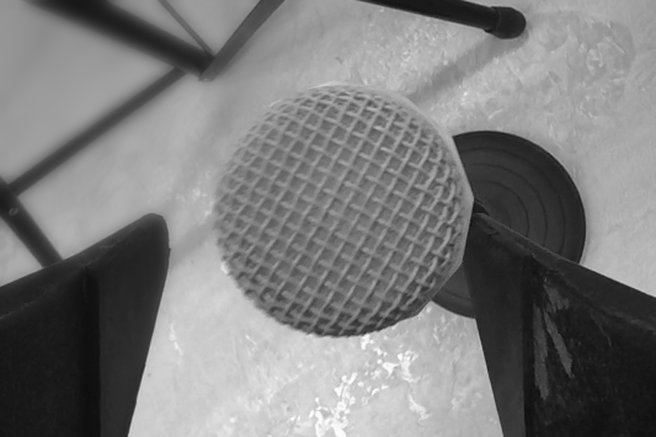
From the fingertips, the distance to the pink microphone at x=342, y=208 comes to 4 centimeters.
